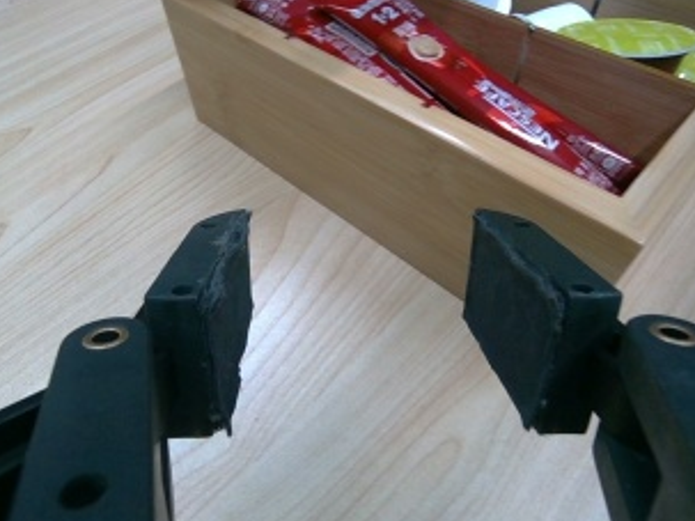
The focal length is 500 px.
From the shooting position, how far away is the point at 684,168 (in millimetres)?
152

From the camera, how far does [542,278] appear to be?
83 mm

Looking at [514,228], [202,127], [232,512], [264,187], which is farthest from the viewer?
[202,127]

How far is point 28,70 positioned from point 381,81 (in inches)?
10.93

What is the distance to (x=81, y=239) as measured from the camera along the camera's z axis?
0.235m

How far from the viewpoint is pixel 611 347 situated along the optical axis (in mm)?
80

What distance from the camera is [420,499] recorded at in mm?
166

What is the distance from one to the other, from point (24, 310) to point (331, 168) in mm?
148

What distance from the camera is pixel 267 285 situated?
217 mm

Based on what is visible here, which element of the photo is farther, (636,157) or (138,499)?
(636,157)

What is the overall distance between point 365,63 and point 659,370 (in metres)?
0.163

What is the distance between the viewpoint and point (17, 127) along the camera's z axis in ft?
0.944

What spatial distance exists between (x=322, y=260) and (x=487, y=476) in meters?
0.109

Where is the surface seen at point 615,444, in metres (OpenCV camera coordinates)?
(0.040, 0.028, 0.076)

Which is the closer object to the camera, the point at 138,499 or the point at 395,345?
the point at 138,499

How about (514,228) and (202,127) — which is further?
(202,127)

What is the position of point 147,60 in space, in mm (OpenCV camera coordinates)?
(-134, -133, 327)

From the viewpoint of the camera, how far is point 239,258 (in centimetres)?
9.9

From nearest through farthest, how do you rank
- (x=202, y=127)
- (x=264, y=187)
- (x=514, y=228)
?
(x=514, y=228), (x=264, y=187), (x=202, y=127)

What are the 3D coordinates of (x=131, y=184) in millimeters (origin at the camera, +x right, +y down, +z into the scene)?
(-114, -40, 257)

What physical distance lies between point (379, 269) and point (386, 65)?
8.5 cm

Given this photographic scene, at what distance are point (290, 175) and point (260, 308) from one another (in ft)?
0.244

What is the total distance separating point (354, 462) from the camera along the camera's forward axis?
173mm
